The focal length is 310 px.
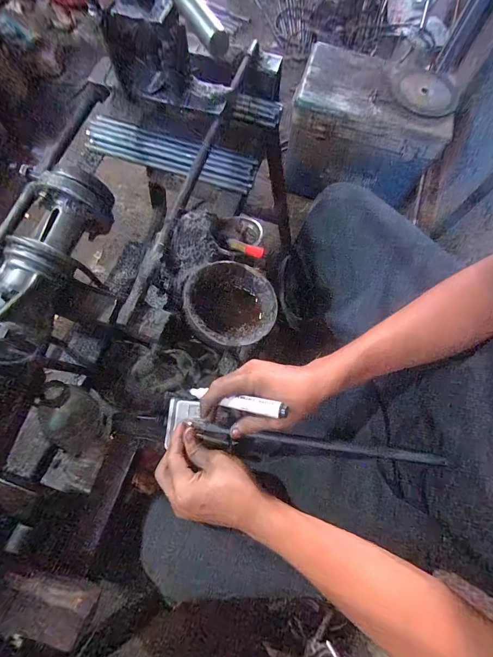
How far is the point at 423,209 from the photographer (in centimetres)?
113.8

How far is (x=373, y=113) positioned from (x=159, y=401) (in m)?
1.052

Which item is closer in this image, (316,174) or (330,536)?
(330,536)

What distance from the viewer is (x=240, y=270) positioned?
1.465 ft

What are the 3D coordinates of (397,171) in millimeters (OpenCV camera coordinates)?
(503, -525, 1034)

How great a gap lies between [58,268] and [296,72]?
1930mm

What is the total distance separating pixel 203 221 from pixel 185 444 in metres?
0.300

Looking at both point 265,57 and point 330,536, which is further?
point 265,57

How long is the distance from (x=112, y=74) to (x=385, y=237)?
58.7 cm

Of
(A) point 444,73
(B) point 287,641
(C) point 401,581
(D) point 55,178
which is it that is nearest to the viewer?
(C) point 401,581

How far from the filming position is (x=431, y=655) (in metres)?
0.255

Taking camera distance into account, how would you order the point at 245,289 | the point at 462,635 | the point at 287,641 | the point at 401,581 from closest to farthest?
the point at 462,635 → the point at 401,581 → the point at 245,289 → the point at 287,641

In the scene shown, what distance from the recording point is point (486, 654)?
0.789 ft

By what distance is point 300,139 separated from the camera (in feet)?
3.441

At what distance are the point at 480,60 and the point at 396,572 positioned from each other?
1.442 meters

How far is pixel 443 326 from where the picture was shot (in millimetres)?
361

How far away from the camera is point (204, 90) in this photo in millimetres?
462

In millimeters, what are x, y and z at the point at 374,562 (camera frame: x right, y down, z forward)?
(124, 228, 302)

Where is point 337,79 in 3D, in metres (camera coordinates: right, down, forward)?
(0.292, -0.805, 1.000)

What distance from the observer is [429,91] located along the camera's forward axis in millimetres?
975

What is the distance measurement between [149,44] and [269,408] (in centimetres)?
48.9

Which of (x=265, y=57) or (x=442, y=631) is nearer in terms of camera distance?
(x=442, y=631)

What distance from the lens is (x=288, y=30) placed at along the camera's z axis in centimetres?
164.5
